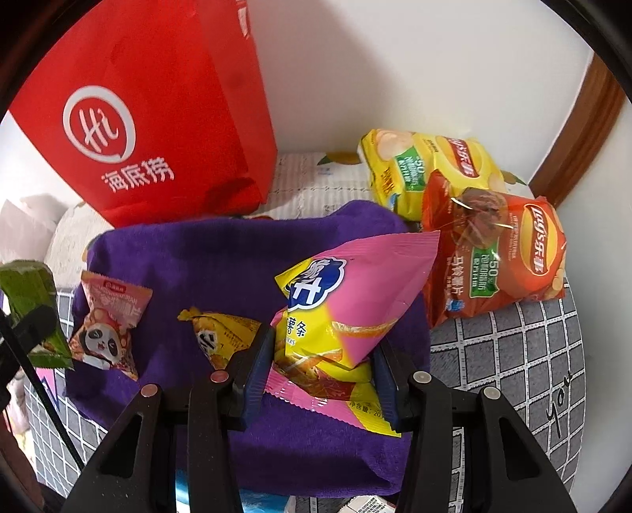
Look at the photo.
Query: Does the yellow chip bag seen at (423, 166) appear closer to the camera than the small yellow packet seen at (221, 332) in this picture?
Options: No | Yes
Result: No
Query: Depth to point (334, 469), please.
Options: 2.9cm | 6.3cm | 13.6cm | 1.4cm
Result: 13.6cm
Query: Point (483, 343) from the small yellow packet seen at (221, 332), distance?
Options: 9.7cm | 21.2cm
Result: 21.2cm
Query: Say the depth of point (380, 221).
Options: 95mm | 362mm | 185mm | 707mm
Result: 185mm
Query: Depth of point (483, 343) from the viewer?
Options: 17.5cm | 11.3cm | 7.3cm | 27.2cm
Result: 17.5cm
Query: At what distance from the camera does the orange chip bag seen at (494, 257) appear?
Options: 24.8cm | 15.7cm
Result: 15.7cm
